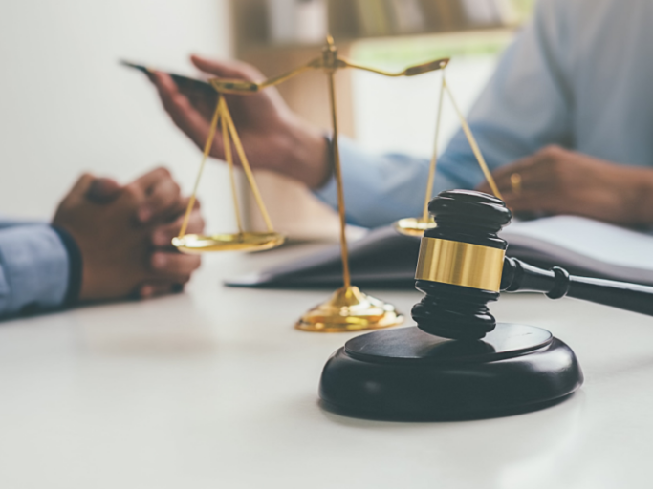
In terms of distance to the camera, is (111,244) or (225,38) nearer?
(111,244)

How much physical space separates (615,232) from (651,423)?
73cm

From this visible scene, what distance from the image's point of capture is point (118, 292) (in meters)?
1.13

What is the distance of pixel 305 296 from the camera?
109 cm

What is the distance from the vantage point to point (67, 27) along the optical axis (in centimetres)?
225

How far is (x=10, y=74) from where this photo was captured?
2101 millimetres

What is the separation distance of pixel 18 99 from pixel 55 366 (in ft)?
5.03

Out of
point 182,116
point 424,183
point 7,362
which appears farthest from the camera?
point 424,183

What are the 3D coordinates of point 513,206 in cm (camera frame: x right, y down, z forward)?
(33, -7, 145)

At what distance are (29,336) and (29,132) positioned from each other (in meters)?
1.35

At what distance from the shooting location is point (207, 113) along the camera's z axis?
1.12 meters

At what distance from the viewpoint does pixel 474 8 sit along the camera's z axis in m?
2.33

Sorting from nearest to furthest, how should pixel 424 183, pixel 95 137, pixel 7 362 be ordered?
pixel 7 362 < pixel 424 183 < pixel 95 137

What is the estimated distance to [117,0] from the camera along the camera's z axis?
240cm

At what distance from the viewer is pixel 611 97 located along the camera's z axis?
1865 mm

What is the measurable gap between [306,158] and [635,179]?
1.87 feet

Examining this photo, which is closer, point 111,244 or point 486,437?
point 486,437

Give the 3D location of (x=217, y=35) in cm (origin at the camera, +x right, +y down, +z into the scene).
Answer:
(-35, -67, 267)

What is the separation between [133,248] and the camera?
113 centimetres

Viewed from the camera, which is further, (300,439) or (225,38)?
(225,38)

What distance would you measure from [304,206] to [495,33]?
0.87 m

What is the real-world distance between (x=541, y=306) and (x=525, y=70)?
1.15 meters

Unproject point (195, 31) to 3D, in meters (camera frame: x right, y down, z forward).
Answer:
(-0.41, -0.67, 2.63)
